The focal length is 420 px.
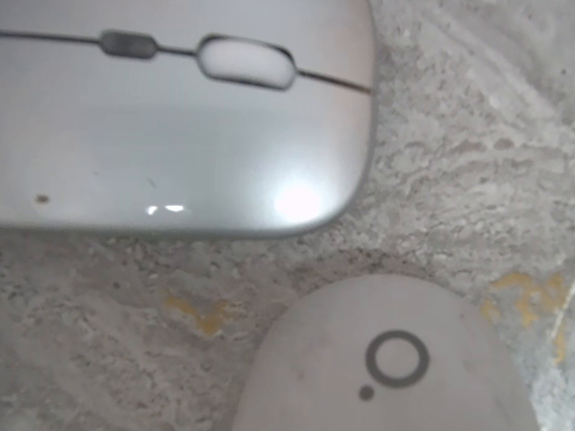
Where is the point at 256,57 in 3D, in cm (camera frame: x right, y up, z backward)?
(-0.5, 2.6, -8.1)

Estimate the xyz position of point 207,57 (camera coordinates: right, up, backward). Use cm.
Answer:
(-1.3, 2.5, -8.2)

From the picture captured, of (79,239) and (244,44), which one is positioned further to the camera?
(79,239)

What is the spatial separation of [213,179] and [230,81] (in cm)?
1.6

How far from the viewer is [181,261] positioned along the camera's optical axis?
0.321 ft

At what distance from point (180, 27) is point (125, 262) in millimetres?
47

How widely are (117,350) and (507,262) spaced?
89 millimetres

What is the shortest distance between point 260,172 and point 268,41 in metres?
0.022

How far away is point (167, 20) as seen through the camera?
0.271 feet

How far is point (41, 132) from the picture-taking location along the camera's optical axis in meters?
0.084

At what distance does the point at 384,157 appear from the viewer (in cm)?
9.3

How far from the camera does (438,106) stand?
0.091 meters

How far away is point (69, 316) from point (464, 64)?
0.101 metres

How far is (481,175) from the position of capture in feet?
0.292

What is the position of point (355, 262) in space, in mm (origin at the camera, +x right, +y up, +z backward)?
(15, -10, -92)

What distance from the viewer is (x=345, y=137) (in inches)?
3.15

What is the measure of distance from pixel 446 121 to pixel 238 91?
0.146 ft

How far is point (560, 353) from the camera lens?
3.29 inches

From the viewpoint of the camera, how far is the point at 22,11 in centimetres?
8.6
